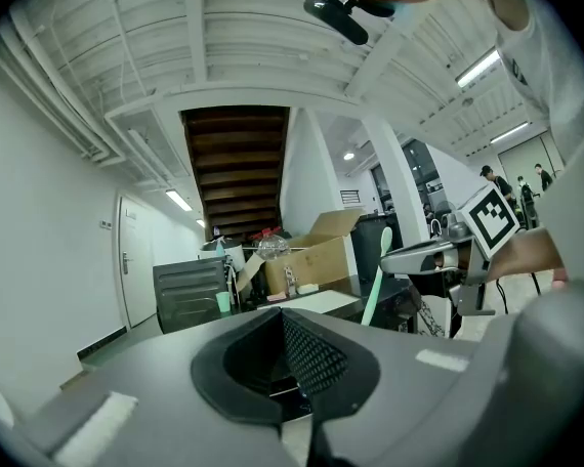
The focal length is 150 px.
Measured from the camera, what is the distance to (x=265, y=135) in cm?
174.5

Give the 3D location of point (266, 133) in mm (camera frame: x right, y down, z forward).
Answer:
(-302, -1277, 1748)

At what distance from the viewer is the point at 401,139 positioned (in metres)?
2.821

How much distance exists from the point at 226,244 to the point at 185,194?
2398 millimetres

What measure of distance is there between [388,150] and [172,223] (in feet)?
14.537

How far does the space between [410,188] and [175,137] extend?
8.868ft

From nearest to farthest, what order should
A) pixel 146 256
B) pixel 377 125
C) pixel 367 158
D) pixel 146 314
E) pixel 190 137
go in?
1. pixel 190 137
2. pixel 377 125
3. pixel 146 314
4. pixel 146 256
5. pixel 367 158

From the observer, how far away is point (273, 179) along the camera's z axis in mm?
2259

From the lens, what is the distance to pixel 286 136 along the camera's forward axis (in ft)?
5.881

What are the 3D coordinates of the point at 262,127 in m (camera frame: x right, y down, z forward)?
(-0.344, -1.325, 1.678)

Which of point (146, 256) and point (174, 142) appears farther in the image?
point (146, 256)

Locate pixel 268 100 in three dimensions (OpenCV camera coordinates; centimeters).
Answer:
(-21.1, -135.9, 127.9)

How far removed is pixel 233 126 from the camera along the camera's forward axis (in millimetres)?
1534

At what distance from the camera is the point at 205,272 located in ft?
2.904

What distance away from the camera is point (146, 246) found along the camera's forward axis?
6.720ft

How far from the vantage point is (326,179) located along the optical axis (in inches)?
55.71

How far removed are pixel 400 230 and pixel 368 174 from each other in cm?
528.3

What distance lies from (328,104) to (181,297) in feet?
7.473

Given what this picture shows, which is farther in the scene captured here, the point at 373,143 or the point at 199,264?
the point at 373,143

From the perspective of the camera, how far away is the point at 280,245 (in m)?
1.097

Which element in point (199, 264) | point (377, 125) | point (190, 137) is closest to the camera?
point (199, 264)

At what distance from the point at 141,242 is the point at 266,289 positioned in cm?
255.6
